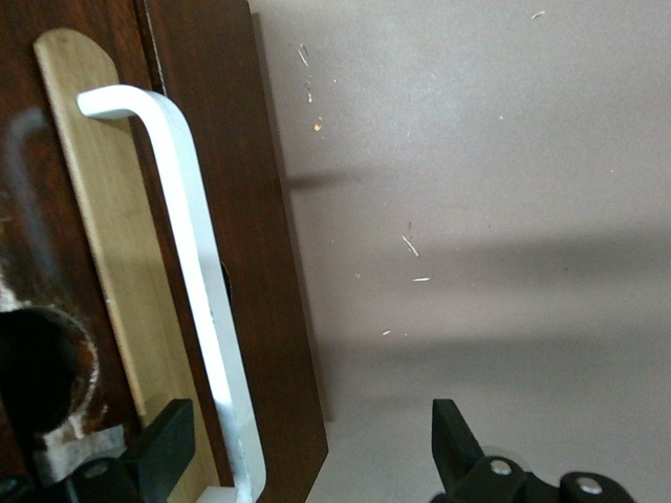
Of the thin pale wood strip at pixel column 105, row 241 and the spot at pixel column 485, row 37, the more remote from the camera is the spot at pixel column 485, row 37.
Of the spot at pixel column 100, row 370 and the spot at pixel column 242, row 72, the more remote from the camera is the spot at pixel column 242, row 72.
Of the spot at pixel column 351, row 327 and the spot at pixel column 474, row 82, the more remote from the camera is the spot at pixel column 351, row 327.
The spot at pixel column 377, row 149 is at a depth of 10.3 inches.
